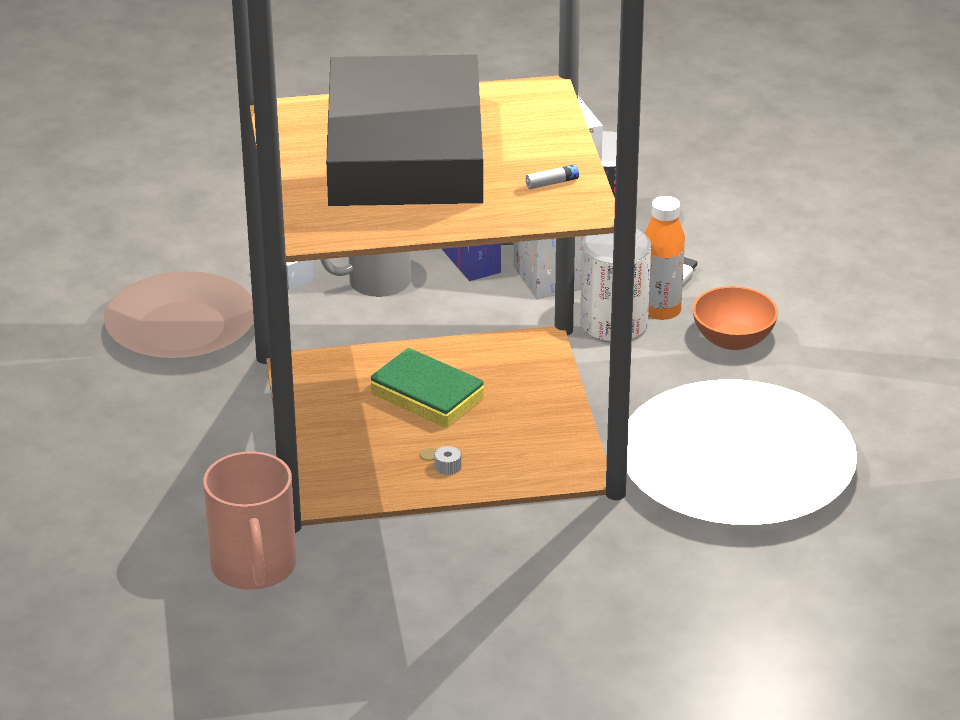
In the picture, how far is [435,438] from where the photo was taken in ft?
8.614

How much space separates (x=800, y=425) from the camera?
2.636m

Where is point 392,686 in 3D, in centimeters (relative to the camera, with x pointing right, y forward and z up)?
(-8.0, 233.6, -29.8)

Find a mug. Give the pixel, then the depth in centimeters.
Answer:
(250, 520), 239.2 centimeters

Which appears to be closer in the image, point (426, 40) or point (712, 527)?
point (712, 527)

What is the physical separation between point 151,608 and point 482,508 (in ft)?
1.139

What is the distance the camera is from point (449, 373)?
8.778 ft

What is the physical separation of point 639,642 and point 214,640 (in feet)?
1.300

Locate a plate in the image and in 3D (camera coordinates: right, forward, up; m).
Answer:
(739, 452), at (0.265, 2.609, -0.094)

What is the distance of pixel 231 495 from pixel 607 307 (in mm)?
500

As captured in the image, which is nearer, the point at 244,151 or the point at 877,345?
the point at 244,151

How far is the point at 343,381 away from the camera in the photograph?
2706mm

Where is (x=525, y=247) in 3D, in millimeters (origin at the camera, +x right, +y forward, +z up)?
(50, 2838, 125)

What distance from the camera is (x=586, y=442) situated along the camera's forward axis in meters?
2.619

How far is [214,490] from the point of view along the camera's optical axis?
245.0 centimetres

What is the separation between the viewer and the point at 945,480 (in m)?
2.577

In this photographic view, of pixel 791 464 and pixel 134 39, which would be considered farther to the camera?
pixel 134 39

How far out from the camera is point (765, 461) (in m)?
2.597

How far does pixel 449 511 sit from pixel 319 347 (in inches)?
12.41
